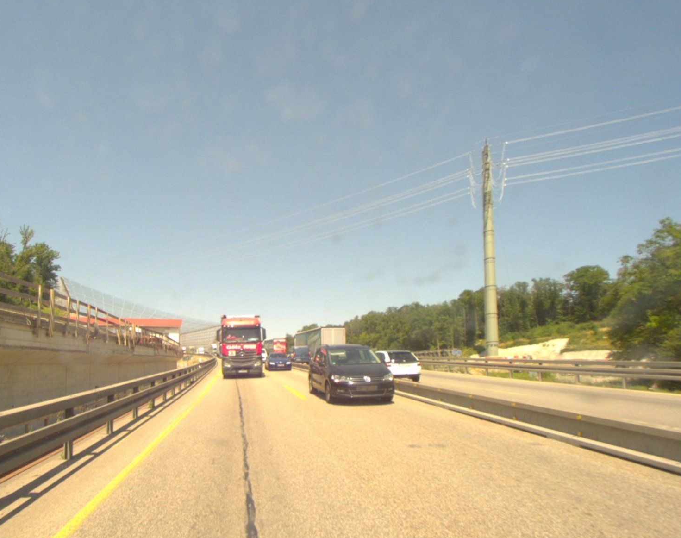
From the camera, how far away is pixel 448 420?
971 centimetres

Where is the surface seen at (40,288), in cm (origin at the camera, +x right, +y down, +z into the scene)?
(-1049, 48, 1298)

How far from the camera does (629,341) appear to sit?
72998 millimetres

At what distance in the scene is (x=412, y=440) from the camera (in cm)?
759

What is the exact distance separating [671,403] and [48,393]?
2109 centimetres

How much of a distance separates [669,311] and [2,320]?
7769 centimetres

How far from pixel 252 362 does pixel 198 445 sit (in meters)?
18.0

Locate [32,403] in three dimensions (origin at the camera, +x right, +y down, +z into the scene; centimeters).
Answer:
(-1220, 508, 1382)

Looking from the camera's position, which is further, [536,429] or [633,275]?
[633,275]

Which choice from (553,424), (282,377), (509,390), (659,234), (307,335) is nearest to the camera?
(553,424)

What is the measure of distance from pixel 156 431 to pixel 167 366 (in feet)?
169

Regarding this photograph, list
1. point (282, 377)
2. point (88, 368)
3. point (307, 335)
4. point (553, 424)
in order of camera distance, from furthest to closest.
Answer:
point (307, 335) → point (282, 377) → point (88, 368) → point (553, 424)

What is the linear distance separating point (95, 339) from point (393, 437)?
56.0 feet

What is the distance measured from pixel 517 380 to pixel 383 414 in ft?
44.7

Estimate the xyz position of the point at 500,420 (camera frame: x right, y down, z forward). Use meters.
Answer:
(2.93, 2.93, 8.56)

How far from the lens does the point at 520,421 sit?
804cm

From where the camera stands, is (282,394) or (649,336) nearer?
(282,394)

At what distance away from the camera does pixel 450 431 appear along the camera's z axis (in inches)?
327

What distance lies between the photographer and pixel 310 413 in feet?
34.8

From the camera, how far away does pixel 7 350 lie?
10.8 meters

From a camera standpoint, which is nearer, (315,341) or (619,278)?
(315,341)

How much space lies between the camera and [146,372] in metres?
36.9

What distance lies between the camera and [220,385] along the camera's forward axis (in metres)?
19.6
